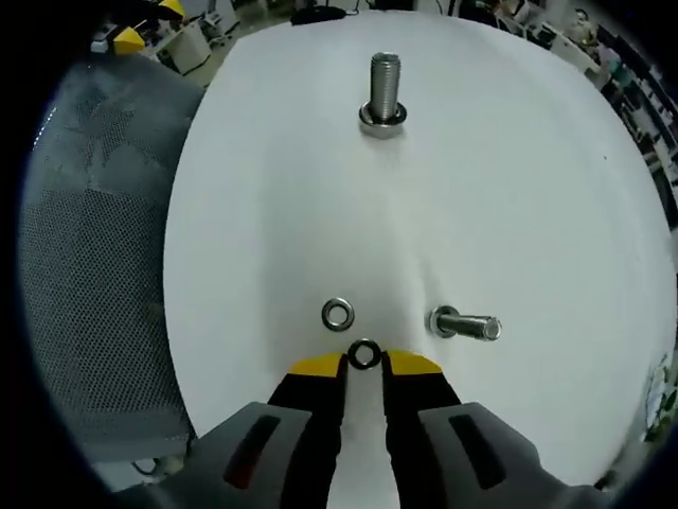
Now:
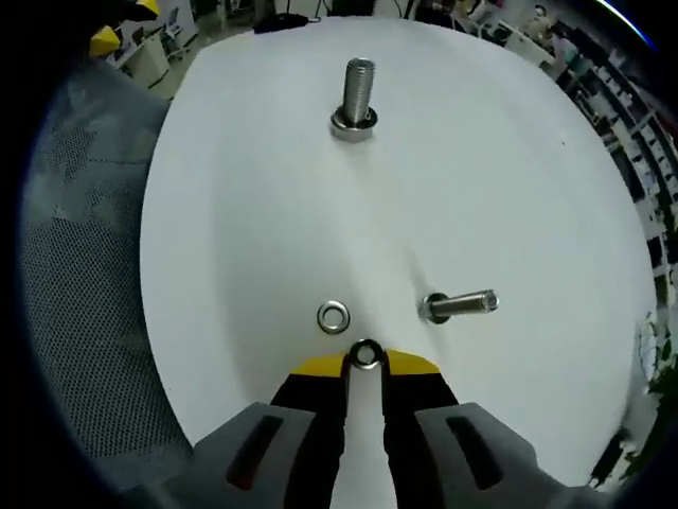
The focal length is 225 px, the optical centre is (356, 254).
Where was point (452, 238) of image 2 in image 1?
[474, 248]
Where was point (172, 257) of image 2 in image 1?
[194, 239]
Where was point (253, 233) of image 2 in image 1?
[272, 224]
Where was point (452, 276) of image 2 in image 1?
[468, 288]
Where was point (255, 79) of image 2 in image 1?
[289, 69]
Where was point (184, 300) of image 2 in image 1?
[201, 281]
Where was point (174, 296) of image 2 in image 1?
[192, 276]
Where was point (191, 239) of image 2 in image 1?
[213, 224]
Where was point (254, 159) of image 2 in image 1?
[281, 151]
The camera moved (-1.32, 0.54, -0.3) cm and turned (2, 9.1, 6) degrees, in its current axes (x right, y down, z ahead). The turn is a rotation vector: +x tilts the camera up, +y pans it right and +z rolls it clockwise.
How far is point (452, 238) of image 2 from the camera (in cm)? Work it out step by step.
Match in image 1: (474, 248)
Lens distortion: too large to triangulate
Estimated depth ≈ 15.2 cm
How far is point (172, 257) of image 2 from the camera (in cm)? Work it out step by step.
Match in image 1: (194, 239)
Lens distortion: too large to triangulate
Estimated depth ≈ 12.7 cm
